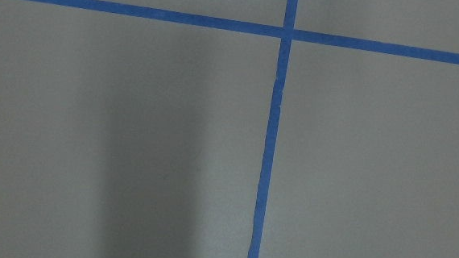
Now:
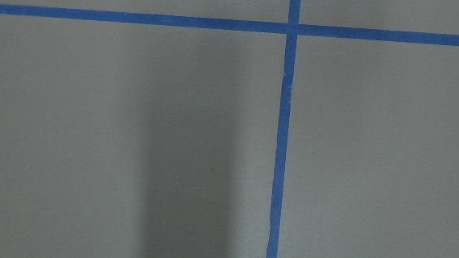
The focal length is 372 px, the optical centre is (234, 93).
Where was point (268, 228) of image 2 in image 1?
[251, 230]
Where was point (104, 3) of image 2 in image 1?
out of view
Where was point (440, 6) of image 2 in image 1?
[429, 22]
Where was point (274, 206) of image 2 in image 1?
[259, 208]
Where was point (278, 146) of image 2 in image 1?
[266, 149]
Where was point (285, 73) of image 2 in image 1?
[277, 77]
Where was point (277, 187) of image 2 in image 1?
[262, 189]
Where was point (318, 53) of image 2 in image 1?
[311, 59]
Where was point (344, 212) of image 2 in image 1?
[326, 216]
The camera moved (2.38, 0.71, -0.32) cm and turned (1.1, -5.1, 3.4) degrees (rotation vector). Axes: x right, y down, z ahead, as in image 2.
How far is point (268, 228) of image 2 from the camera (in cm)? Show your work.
Same point in image 1: (251, 230)
Lens distortion: small
Corrected for the turn = (251, 230) rotated by (-1.1, 5.1, -3.4) degrees = (293, 237)
Shift in x = 293 - 268 = 25 px
Pixels from centre = 293 - 234 = 59 px
Depth = (focal length · move right - pixels from centre · move ahead) / shift = (372 · 2.38 - 59 · (-0.32)) / 25 = (885.36 - (-18.88)) / 25 = 904.24 / 25 = 36.2 cm
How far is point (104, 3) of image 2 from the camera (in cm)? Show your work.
Same point in image 1: out of view, so can't triangulate
Estimated depth ≈ 37.0 cm
